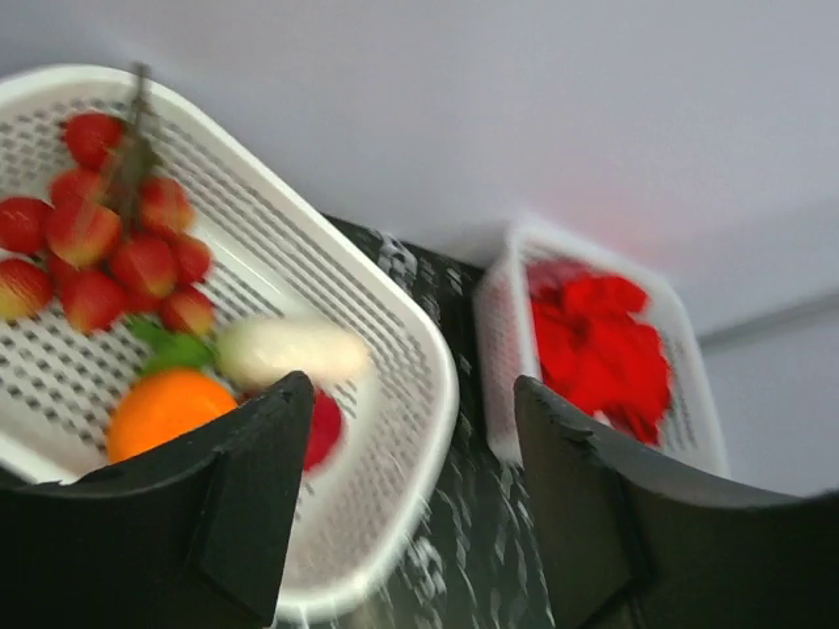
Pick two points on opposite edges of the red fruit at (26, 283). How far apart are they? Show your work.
True span ≈ 3.4 cm
Edges: (26, 261), (26, 316)
Span in pixels = 316 - 261 = 55 px
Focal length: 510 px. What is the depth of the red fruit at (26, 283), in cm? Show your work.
Depth = focal length * true span / span in pixels = 510 * 3.4 / 55 = 31.5 cm
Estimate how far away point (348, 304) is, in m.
0.44
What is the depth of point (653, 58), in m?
0.36
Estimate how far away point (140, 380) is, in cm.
31.6
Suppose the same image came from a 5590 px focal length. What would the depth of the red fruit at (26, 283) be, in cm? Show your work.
Depth = focal length * true span / span in pixels = 5590 * 3.4 / 55 = 345.6 cm
